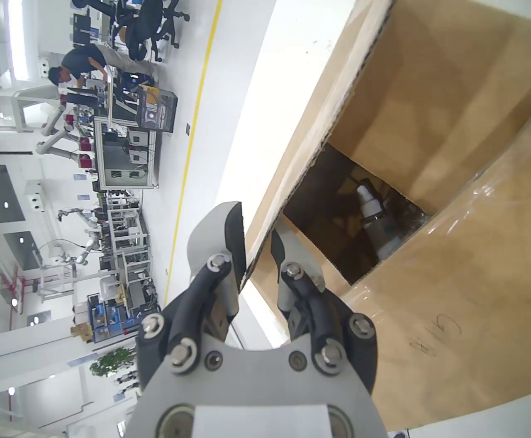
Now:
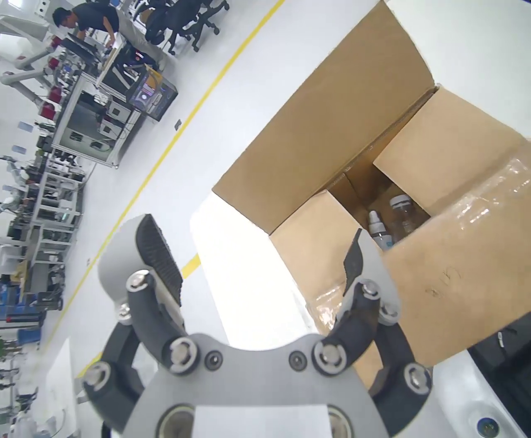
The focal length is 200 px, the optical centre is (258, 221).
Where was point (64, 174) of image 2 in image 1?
[123, 206]
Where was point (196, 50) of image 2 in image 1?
[177, 47]
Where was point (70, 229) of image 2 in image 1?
[145, 249]
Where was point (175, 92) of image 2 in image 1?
[175, 98]
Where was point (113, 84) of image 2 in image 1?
[122, 116]
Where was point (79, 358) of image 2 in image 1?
hidden
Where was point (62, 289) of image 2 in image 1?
[156, 297]
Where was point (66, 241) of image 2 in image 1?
[146, 259]
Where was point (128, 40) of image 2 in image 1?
[118, 68]
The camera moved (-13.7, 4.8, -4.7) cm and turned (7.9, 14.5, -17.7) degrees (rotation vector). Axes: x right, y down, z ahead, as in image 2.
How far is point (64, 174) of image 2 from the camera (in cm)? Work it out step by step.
In image 1: (123, 206)
Lens distortion: too large to triangulate
Depth by eye ≈ 410.2 cm
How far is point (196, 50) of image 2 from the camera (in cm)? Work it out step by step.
In image 1: (177, 47)
Lens distortion: too large to triangulate
Depth by eye ≈ 234.4 cm
